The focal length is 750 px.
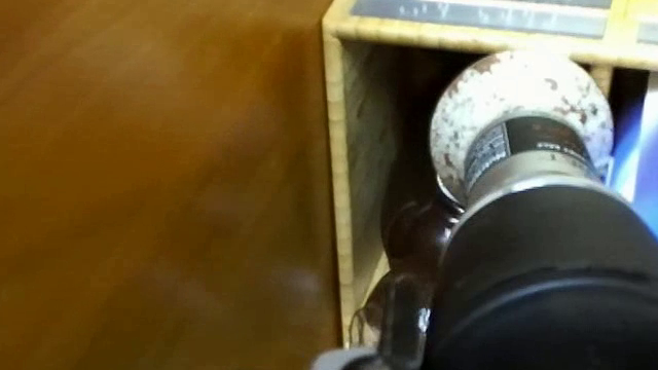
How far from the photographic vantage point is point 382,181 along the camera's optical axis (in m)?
0.334

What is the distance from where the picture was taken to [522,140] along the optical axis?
211 millimetres

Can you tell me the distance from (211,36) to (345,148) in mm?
100

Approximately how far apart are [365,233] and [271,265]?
7.1 cm

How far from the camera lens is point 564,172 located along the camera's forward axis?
18.0cm

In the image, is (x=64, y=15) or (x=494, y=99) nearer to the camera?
(x=64, y=15)

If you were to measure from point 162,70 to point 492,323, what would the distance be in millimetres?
102

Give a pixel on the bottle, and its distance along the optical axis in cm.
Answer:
(517,113), 22.8 cm

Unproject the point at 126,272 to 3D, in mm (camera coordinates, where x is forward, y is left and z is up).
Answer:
(183, 47, -21)

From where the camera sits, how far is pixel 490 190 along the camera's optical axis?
180 millimetres

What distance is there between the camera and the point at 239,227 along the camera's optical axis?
23.5cm

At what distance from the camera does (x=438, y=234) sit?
289 mm

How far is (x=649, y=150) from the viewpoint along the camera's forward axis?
23.1cm

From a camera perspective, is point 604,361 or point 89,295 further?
point 89,295

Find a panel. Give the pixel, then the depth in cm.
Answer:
(70, 137), 15.9 cm

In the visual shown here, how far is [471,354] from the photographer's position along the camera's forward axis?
0.130 metres

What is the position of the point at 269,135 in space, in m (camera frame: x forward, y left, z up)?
(0.247, 0.018, 0.016)

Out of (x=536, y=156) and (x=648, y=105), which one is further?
(x=648, y=105)

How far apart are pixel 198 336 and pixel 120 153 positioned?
6.8 cm

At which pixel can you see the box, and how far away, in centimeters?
(629,3), 25.2 centimeters
